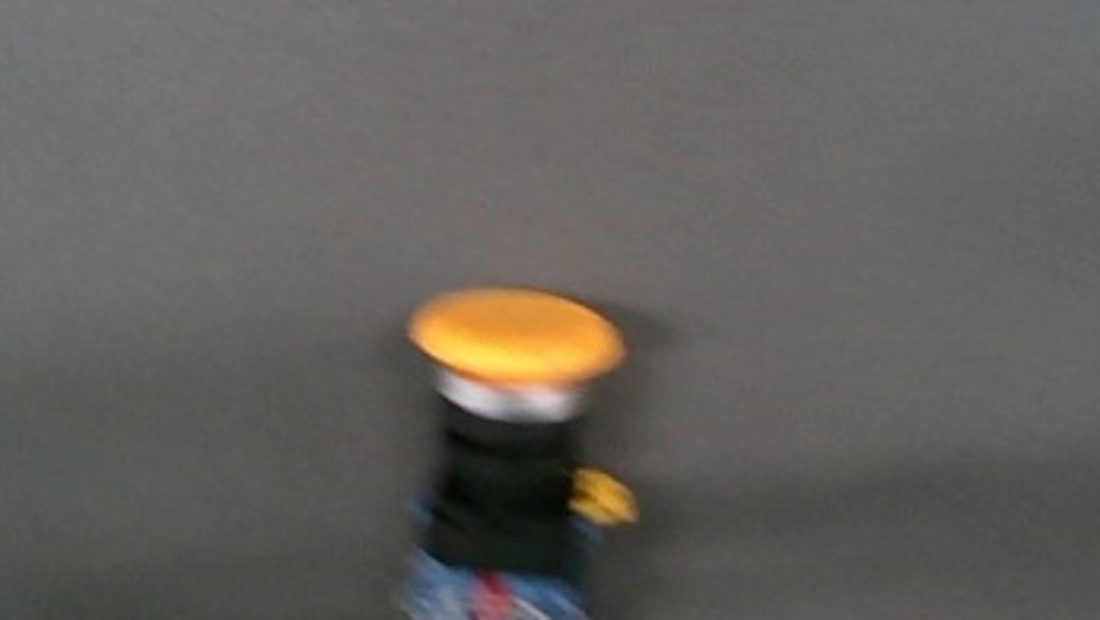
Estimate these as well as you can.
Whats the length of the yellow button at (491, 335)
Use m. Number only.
0.041
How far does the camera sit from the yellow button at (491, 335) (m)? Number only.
0.241
